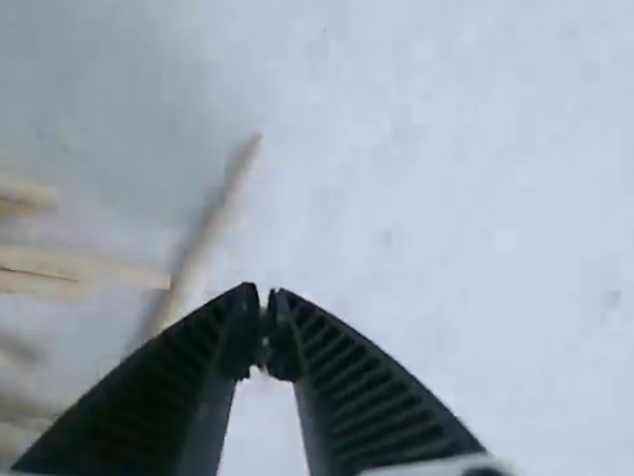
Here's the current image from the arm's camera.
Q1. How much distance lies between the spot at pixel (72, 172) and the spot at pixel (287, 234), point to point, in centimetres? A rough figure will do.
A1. 5

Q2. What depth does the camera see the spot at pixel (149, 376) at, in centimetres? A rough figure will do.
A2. 10

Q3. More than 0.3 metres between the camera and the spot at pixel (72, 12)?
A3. no

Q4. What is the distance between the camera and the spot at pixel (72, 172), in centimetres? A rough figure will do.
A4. 13

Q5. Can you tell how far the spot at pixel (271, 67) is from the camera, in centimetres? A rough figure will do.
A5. 13

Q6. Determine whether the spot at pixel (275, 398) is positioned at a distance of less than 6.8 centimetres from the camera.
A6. no

